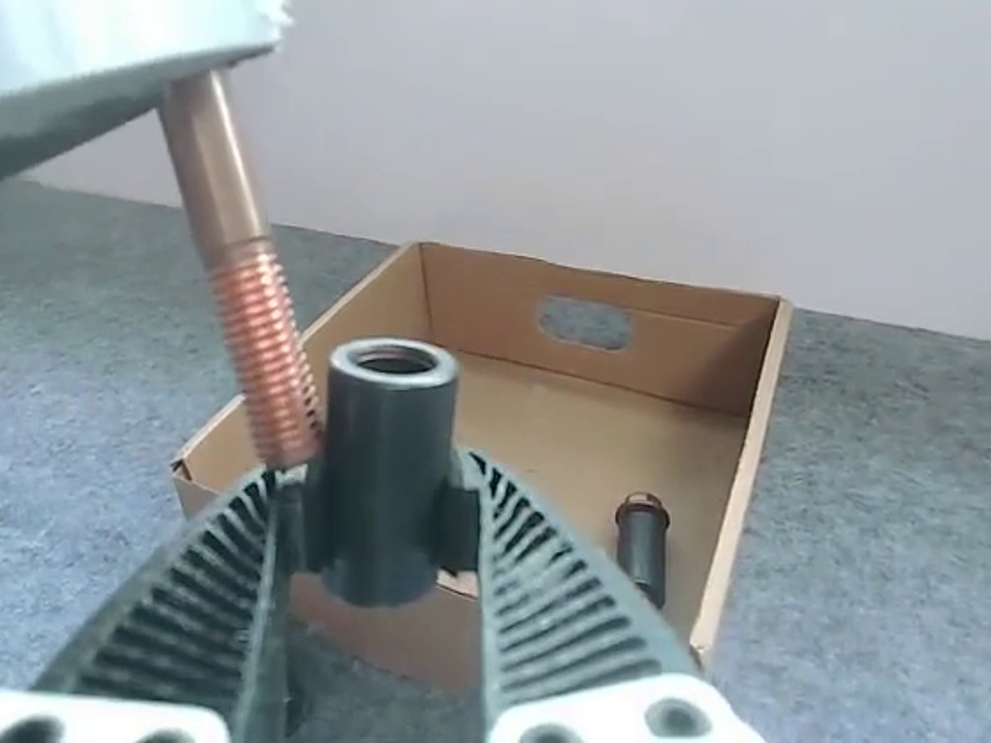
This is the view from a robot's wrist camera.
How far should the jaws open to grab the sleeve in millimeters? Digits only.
23
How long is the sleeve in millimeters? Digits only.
40
